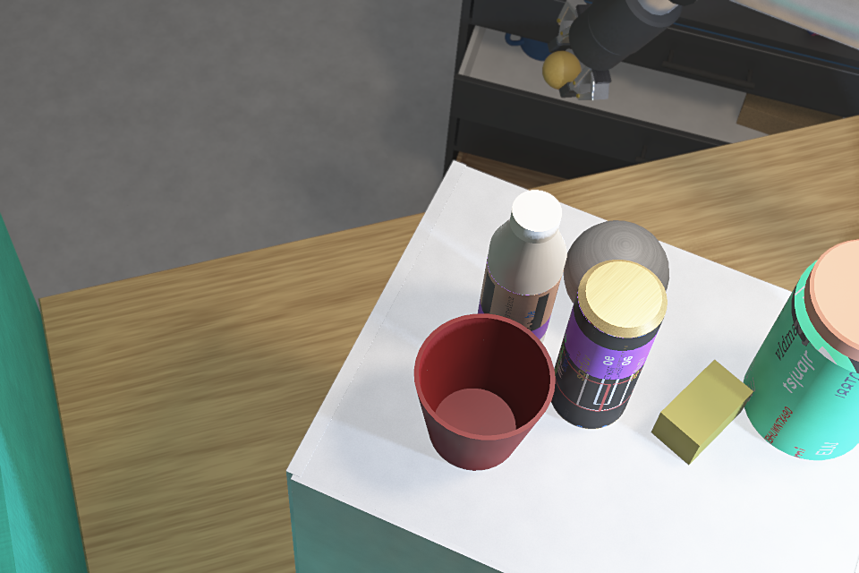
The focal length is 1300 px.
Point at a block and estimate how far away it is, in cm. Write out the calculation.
Pixel: (701, 412)
Endpoints: (666, 446), (736, 376)
Apparent span = √((736 − 666)² + (446 − 376)²) = 99 px
True span ≈ 6.5 cm
Depth = focal length × true span / apparent span = 1300 × 6.5 / 99 = 85.4 cm
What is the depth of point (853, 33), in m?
1.087
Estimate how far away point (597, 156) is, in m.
2.333
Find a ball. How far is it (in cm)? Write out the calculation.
Pixel: (560, 69)
Endpoints: (548, 56), (572, 80)
Apparent span = √((572 − 548)² + (80 − 56)²) = 34 px
True span ≈ 3.7 cm
Depth = focal length × true span / apparent span = 1300 × 3.7 / 34 = 141.5 cm
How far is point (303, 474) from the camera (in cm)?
83.4
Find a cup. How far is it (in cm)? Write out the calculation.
Pixel: (481, 388)
Endpoints: (431, 442), (524, 326)
Apparent span = √((524 − 431)² + (442 − 326)²) = 149 px
True span ≈ 9.3 cm
Depth = focal length × true span / apparent span = 1300 × 9.3 / 149 = 81.1 cm
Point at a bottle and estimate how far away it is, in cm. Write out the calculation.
Pixel: (525, 263)
Endpoints: (489, 252), (562, 272)
Apparent span = √((562 − 489)² + (272 − 252)²) = 76 px
True span ≈ 4.7 cm
Depth = focal length × true span / apparent span = 1300 × 4.7 / 76 = 80.4 cm
